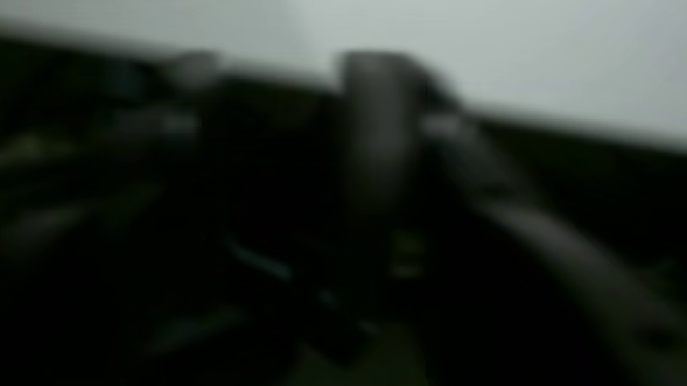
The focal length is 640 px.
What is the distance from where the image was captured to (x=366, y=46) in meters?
0.169

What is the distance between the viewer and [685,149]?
0.160 meters

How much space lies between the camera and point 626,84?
16.0cm

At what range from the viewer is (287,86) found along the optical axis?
17.3 centimetres

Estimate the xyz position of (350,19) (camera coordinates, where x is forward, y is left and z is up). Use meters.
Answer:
(0.170, -0.002, 0.048)

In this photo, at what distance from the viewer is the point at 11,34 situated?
0.192m

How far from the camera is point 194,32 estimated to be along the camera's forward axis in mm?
177

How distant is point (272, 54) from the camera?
0.569 ft

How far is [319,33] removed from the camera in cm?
17.1

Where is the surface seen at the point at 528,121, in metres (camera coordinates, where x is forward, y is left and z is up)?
(0.165, -0.047, 0.019)

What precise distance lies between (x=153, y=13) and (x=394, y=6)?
0.070 m

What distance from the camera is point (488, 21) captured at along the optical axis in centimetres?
16.4

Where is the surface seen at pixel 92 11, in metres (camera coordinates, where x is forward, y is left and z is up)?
(0.181, 0.076, 0.055)

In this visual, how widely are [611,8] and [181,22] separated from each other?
0.115m
